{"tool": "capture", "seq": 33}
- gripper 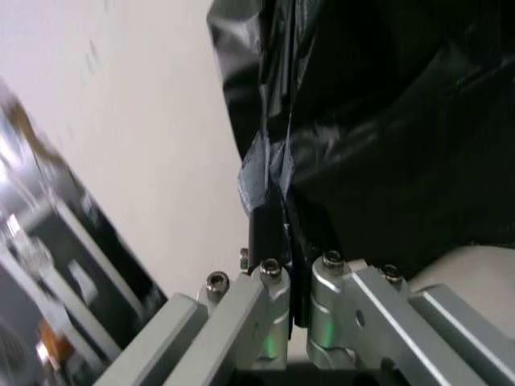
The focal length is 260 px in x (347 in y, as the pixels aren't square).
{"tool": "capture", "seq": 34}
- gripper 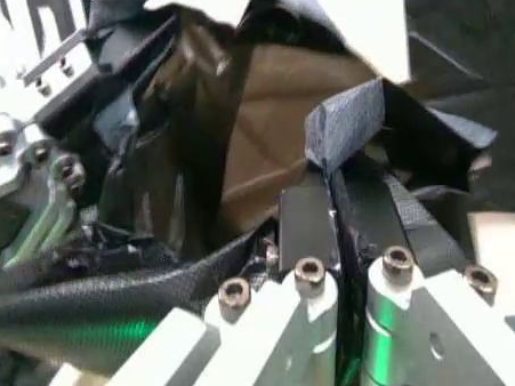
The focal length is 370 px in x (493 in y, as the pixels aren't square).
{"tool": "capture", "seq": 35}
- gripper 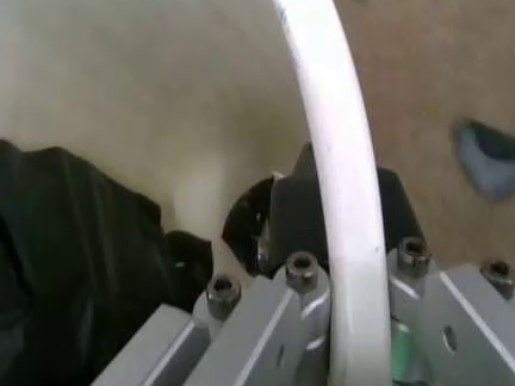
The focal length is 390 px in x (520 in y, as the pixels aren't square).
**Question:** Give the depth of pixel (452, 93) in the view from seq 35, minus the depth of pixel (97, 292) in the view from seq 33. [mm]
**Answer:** -694 mm.

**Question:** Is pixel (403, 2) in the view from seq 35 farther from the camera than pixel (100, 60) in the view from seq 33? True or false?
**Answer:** False.

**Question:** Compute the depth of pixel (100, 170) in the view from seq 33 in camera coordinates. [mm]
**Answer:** 623 mm.

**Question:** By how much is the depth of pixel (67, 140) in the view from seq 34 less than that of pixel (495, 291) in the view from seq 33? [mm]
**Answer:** 163 mm.

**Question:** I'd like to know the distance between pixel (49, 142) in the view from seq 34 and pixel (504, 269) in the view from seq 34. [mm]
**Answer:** 508 mm.

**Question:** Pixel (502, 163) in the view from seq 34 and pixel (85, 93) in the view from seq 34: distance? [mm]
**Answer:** 424 mm.

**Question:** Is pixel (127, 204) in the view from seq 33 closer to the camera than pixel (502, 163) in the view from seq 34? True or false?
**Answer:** False.

